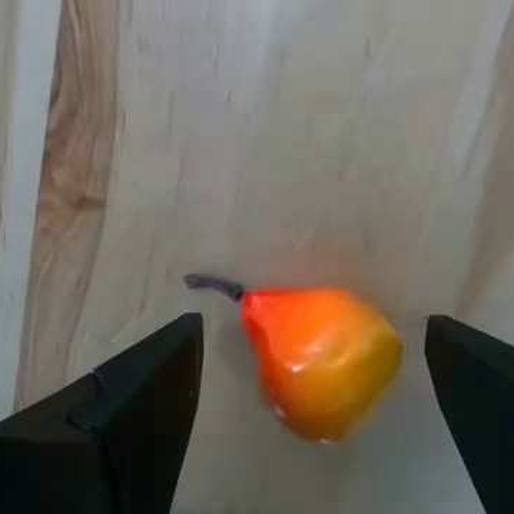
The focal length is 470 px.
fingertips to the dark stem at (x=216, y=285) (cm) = 2.7
